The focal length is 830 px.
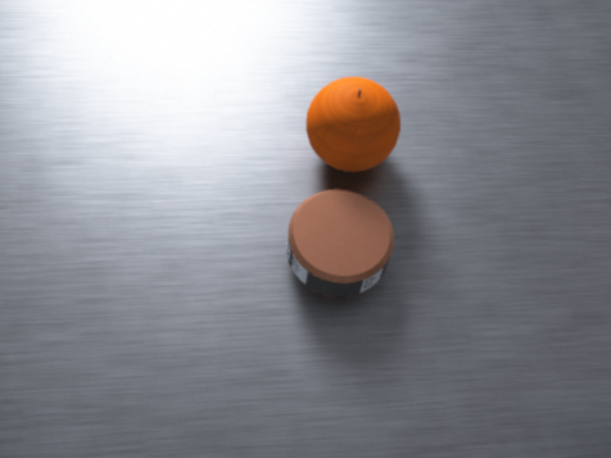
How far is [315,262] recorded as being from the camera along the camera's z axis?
64.2 centimetres

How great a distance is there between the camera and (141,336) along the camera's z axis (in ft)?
2.099

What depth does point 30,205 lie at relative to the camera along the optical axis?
688 mm

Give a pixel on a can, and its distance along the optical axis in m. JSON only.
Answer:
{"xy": [339, 243], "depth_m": 0.652}

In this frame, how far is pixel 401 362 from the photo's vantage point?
645 mm

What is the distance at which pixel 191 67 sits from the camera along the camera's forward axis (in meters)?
0.772

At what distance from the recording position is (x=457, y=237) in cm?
70.3

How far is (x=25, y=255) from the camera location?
0.666 metres
